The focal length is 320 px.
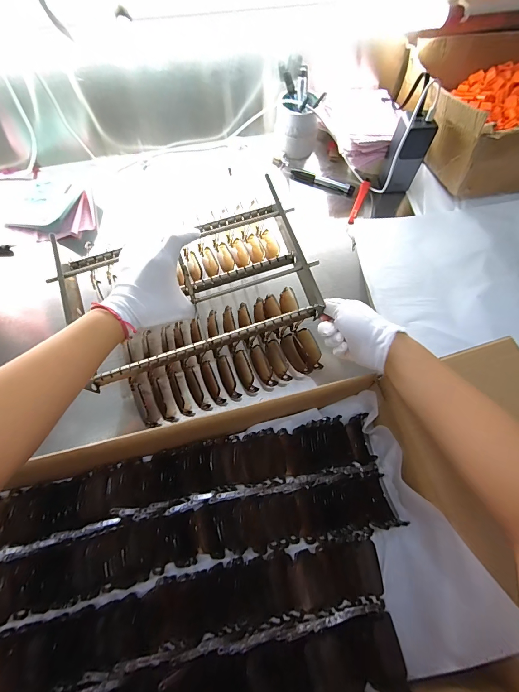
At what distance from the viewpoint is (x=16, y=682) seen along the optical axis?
1.188 ft

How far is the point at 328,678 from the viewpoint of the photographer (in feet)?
1.144

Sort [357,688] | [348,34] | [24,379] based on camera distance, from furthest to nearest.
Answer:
1. [348,34]
2. [357,688]
3. [24,379]

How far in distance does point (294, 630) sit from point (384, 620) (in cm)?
10.4

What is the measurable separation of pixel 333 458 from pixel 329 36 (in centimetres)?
86.9

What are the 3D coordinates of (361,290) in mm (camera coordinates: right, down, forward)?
(174, -95, 547)

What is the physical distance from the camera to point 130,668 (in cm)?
34.3

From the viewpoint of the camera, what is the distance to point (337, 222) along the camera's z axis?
0.616 metres

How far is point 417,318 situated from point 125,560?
54.5cm

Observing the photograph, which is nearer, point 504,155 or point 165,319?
point 165,319

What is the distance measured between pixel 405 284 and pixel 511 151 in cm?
27.8

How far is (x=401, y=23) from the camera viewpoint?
0.688 m

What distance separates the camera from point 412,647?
357mm

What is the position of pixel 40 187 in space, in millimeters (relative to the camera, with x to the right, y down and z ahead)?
(-419, -303, 612)

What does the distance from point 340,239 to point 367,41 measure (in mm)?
493

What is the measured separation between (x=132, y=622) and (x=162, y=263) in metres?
0.423

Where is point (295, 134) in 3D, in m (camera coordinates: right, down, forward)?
(0.073, -0.432, 0.654)

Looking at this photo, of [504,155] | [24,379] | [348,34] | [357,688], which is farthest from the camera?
[348,34]

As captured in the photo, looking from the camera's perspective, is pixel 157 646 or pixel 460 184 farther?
pixel 460 184

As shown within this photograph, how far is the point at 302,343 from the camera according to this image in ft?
1.506

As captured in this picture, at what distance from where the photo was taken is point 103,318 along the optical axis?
31.2 centimetres

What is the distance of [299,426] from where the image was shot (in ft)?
1.472

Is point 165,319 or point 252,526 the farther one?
point 252,526
